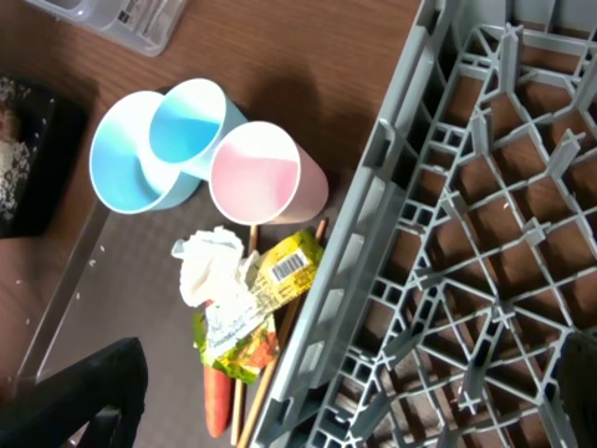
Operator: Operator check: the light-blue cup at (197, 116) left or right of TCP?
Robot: left
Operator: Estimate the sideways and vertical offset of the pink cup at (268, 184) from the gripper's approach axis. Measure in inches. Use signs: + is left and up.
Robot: [+2.9, -1.6]
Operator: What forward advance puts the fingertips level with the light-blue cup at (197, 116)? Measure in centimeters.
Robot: 28.5
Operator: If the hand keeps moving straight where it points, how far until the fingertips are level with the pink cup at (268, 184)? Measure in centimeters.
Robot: 24.9
